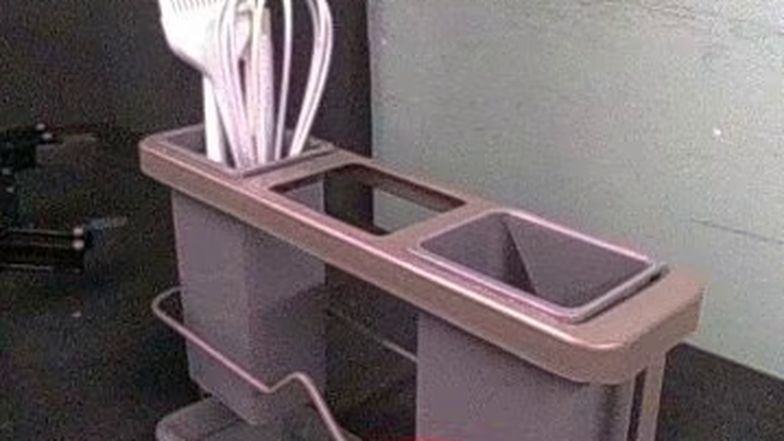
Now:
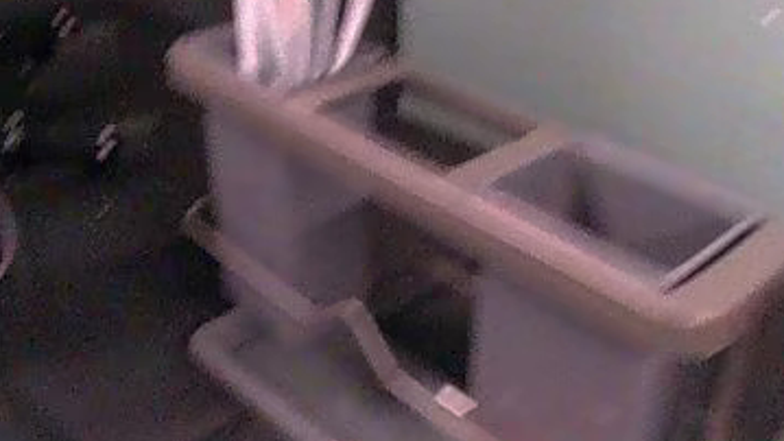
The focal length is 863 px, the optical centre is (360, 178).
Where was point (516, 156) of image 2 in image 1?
[448, 222]
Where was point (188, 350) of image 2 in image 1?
[153, 438]
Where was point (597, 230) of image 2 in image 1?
[528, 290]
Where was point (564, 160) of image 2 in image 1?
[494, 225]
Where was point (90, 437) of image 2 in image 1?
out of view
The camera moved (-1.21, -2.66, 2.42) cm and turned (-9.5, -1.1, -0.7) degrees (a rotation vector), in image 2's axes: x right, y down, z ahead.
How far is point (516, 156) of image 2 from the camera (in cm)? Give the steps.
In image 1: (448, 222)
Lens distortion: small
Without the rotation = (448, 222) rotated by (9.5, 1.1, 0.7) degrees = (466, 80)
Parallax in y = 80 - 156 = -76 px
Pixels from centre = 80 - 178 = -98 px
Depth = (focal length * move down - pixels from centre * move ahead) / parallax = (863 * (-2.66) - (-98) * 2.42) / (-76) = (-2295.58 - (-237.16)) / (-76) = -2058.42 / (-76) = 27.1 cm
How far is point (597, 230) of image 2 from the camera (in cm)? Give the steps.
In image 1: (528, 290)
Lens distortion: small
Without the rotation = (528, 290) rotated by (9.5, 1.1, 0.7) degrees = (543, 149)
Parallax in y = 149 - 230 = -81 px
Pixels from centre = 149 - 178 = -29 px
Depth = (focal length * move down - pixels from centre * move ahead) / parallax = (863 * (-2.66) - (-29) * 2.42) / (-81) = (-2295.58 - (-70.18)) / (-81) = -2225.4 / (-81) = 27.5 cm
